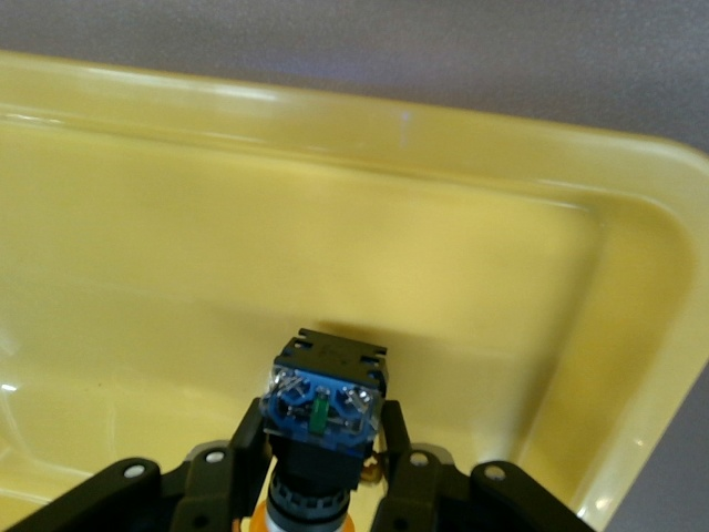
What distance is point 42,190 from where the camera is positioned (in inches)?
6.01

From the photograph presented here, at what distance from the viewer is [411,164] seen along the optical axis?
108 mm

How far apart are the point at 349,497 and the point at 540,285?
9.5 cm

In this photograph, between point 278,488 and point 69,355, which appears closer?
point 278,488

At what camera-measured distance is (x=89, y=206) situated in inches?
6.02

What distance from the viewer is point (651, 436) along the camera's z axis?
12.7 cm

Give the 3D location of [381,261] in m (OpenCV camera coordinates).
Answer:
(0.008, -0.002, 0.145)

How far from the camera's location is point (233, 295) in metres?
0.16

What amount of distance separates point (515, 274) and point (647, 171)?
51mm

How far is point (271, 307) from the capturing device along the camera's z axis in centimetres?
16.1

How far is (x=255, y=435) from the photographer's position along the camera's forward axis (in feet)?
0.43

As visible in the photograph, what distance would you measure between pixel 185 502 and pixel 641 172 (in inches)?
4.96

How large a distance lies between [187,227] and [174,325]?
4.5cm

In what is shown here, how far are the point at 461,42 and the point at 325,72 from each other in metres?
0.04

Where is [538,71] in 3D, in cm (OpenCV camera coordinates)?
(4.8, -5.2, 11.3)

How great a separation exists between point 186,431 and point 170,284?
7.9cm

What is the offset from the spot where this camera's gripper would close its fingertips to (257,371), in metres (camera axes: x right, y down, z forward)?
(-0.030, -0.017, 0.012)

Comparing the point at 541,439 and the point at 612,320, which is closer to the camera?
the point at 612,320

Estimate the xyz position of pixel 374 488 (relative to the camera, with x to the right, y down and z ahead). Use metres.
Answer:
(0.008, 0.102, 0.198)

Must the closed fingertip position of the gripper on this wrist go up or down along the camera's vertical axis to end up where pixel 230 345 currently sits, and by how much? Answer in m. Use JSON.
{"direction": "up", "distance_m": 0.029}

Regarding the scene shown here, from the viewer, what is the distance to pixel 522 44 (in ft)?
0.36

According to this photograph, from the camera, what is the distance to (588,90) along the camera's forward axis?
0.372ft

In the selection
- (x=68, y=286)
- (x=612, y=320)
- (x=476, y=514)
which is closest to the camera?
(x=476, y=514)

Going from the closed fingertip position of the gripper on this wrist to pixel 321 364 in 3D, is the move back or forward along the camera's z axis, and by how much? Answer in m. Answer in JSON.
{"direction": "back", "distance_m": 0.029}

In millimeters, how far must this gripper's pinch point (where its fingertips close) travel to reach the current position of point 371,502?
68

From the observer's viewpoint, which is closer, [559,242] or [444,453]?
[559,242]

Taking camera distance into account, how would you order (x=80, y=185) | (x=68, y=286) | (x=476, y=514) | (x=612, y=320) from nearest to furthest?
(x=476, y=514), (x=612, y=320), (x=80, y=185), (x=68, y=286)
